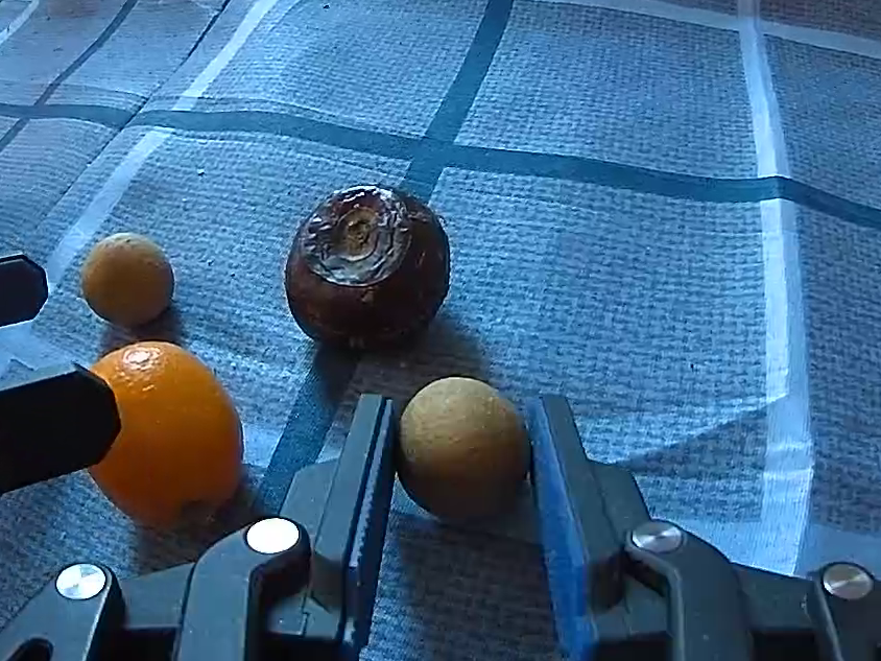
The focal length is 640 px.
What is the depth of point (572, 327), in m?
0.150
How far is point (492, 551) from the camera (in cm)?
11.7
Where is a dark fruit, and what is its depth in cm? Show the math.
Location: (368, 267)
Edges: (353, 349), (382, 187)
Apparent span = sqrt((382 - 353)**2 + (349 - 187)**2) = 165 px
Actual span ~ 3.8 cm
Depth = focal length * actual span / apparent span = 640 * 3.8 / 165 = 14.7 cm
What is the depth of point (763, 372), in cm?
13.1
